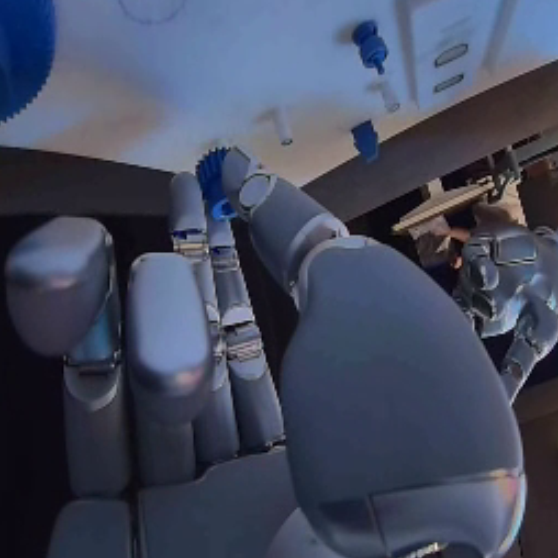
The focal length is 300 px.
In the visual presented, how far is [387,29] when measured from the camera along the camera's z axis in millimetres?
127

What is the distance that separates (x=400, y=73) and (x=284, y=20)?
0.10 m

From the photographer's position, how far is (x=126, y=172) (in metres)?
0.18

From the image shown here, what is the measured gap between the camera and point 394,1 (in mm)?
109

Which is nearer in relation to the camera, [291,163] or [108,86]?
[108,86]

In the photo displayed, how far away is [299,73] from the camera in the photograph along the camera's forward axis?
0.14m

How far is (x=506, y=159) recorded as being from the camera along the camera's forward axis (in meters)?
1.08

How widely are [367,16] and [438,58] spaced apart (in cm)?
6.4

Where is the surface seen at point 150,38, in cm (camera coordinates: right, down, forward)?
(-4.8, -7.2, 9.1)

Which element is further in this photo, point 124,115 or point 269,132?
point 269,132

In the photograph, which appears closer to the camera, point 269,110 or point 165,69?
point 165,69

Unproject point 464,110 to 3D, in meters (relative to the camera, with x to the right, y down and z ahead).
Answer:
(0.198, -0.145, 0.260)

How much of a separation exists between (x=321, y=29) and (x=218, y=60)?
4.9 cm

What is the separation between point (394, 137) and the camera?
0.28 m

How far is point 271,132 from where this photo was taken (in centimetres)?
19.4

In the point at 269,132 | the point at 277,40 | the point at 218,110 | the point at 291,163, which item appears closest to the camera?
the point at 277,40

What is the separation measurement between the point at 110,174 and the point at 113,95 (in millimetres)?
73

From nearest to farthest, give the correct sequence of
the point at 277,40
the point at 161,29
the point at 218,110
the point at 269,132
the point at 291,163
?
the point at 161,29
the point at 277,40
the point at 218,110
the point at 269,132
the point at 291,163

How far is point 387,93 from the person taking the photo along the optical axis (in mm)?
175

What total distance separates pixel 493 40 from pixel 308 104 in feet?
0.43

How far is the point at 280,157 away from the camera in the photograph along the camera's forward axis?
234 millimetres

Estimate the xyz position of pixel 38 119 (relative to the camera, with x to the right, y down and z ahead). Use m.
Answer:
(-0.104, -0.054, 0.096)

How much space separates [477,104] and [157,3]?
1.022ft
